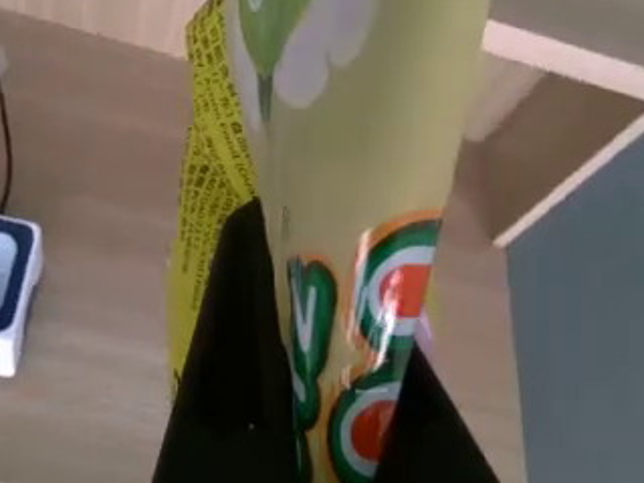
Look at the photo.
Which is farther away in this picture, the spot at 138,102 or the spot at 27,387?
Answer:
the spot at 138,102
Which is farther away in this picture, the spot at 45,354 or the spot at 130,186?
Answer:
the spot at 130,186
Which is farther away in this picture, the spot at 134,427 or the spot at 11,31?
Answer:
the spot at 11,31
